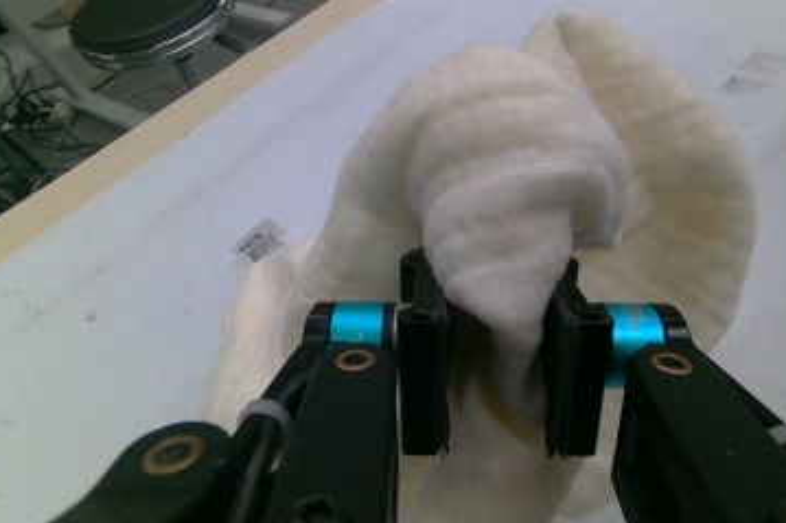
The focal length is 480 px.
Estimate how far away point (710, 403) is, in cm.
6.1
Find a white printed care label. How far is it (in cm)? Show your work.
Location: (261, 241)
Opposite edges: (238, 258), (279, 227)
Size in pixels = sqrt((279 - 238)**2 + (258 - 227)**2) = 51 px
True size ~ 2.8 cm
Distance = focal length * true size / size in pixels = 480 * 2.8 / 51 = 26.4 cm
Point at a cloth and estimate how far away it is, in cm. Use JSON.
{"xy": [546, 152], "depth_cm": 8.7}
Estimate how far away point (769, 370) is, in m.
0.198
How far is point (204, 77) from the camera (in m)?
1.096
